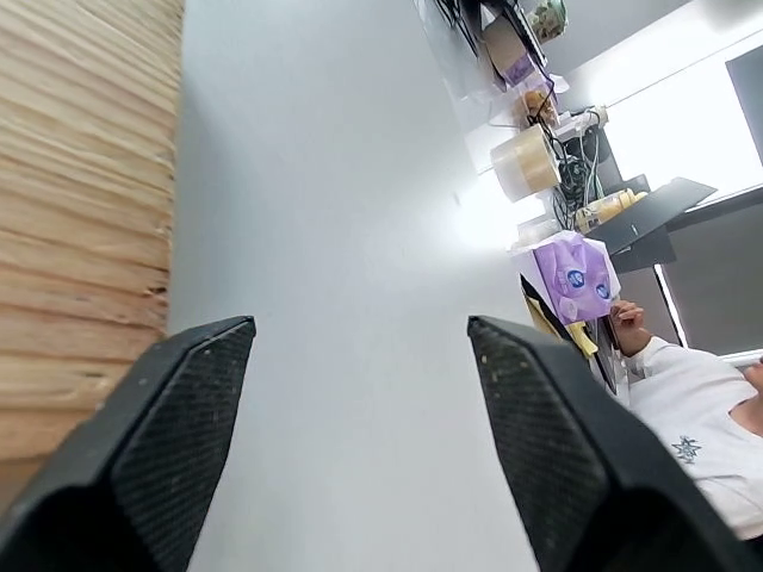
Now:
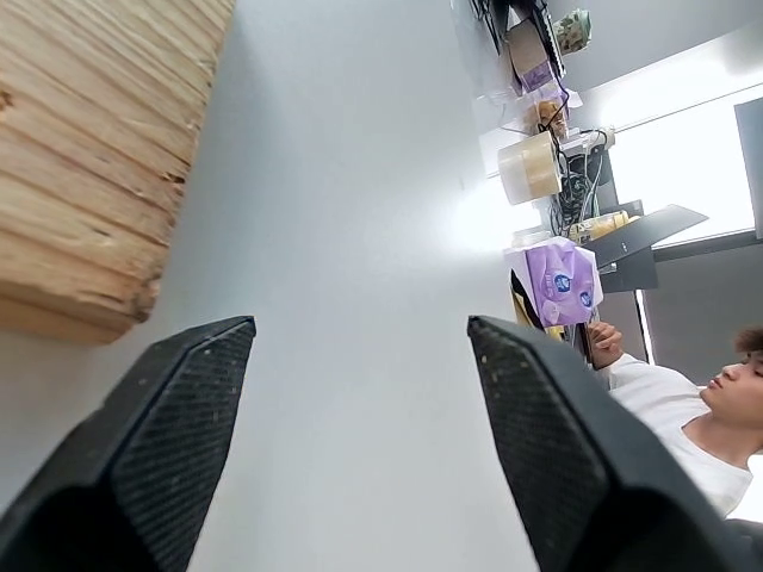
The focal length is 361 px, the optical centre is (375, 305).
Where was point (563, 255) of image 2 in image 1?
[572, 249]
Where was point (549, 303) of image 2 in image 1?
[565, 300]
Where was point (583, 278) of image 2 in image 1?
[597, 270]
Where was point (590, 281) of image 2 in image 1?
[604, 273]
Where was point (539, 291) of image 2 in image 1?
[553, 289]
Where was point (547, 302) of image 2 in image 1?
[563, 299]
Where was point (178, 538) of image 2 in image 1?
on the gripper
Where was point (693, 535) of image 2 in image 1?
on the gripper
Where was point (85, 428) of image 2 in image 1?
on the gripper
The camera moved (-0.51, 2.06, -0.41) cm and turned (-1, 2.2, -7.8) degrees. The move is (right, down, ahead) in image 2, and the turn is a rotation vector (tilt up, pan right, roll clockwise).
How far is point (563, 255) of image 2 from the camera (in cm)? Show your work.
Same point in image 1: (572, 249)
Lens distortion: small
With the camera's turn undone = (572, 249) rotated by (1, -2.2, 7.8) degrees = (561, 270)
Parallax in y = 270 - 255 = 15 px
Pixels from centre = 270 - 305 = -35 px
Depth = (focal length * move down - pixels from centre * move ahead) / parallax = (361 * 2.06 - (-35) * (-0.41)) / 15 = (743.66 - 14.35) / 15 = 729.31 / 15 = 48.6 cm
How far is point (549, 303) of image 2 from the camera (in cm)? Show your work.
Same point in image 1: (565, 300)
Lens distortion: small
With the camera's turn undone = (565, 300) rotated by (1, -2.2, 7.8) degrees = (547, 318)
Parallax in y = 318 - 303 = 15 px
Pixels from centre = 318 - 305 = 13 px
Depth = (focal length * move down - pixels from centre * move ahead) / parallax = (361 * 2.06 - 13 * (-0.41)) / 15 = (743.66 - (-5.33)) / 15 = 748.99 / 15 = 49.9 cm
